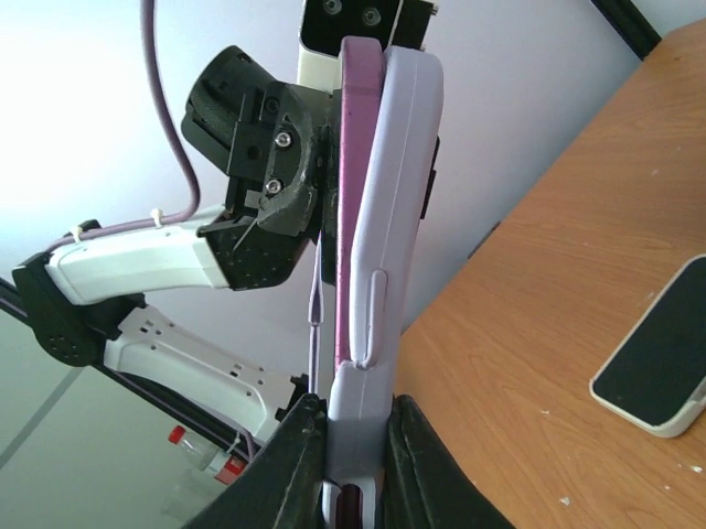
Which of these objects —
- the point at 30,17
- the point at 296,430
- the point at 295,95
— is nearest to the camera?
the point at 296,430

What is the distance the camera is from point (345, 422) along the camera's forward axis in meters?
0.081

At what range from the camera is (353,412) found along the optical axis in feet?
0.266

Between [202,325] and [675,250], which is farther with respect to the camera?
[202,325]

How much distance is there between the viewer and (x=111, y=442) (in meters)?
0.870

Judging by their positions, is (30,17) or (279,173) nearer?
(279,173)

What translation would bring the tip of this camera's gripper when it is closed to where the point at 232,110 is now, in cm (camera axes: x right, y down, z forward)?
(-7.6, -12.7, 17.1)

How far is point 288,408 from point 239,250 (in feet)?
0.699

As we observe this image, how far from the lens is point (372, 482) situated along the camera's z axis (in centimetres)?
8.2

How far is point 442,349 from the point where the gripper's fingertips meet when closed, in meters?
0.524

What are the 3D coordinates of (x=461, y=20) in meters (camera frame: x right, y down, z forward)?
(0.182, -0.403, 0.712)

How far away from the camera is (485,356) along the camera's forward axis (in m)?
0.511

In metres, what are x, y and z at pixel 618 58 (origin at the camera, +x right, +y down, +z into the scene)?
(0.472, -0.362, 0.757)

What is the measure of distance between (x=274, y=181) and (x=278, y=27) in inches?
22.92

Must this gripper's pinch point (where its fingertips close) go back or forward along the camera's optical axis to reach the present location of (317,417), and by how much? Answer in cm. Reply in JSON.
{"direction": "back", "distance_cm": 1.7}

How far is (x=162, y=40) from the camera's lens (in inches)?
25.99

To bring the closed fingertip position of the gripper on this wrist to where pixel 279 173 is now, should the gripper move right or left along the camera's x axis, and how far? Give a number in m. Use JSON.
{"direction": "left", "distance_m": 0.036}

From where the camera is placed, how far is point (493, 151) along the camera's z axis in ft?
2.518

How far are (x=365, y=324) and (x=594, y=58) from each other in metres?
0.876

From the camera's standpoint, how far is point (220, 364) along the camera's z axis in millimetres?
459

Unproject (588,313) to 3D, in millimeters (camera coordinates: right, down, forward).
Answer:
(233, 51, 424)

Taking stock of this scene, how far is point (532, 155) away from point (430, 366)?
0.441m

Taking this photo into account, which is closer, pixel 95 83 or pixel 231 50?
pixel 231 50

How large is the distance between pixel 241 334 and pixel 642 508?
0.638 meters

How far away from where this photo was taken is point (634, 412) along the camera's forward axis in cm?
30.6

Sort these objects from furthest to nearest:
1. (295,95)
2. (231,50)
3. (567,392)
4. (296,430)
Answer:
1. (567,392)
2. (231,50)
3. (295,95)
4. (296,430)

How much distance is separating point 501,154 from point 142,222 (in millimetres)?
619
